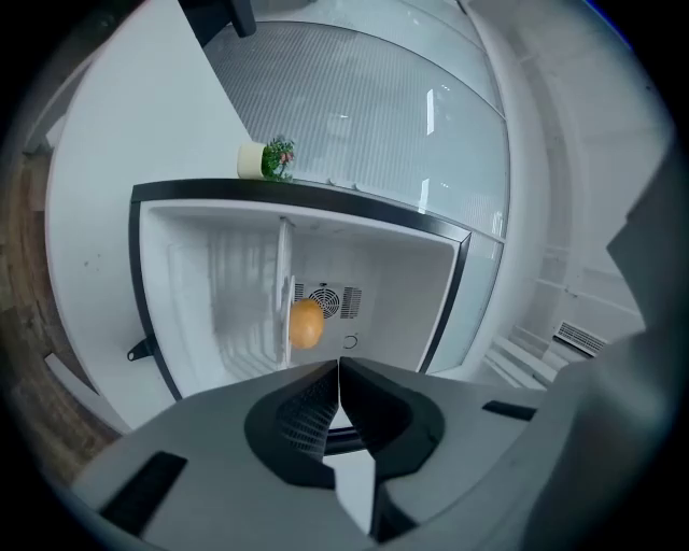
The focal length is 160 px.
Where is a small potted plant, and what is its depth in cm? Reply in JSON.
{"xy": [259, 161], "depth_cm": 40.2}
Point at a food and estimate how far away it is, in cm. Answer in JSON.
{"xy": [307, 320], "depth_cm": 24.5}
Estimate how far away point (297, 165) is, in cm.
54.3
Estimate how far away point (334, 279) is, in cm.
38.8
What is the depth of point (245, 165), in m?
0.396
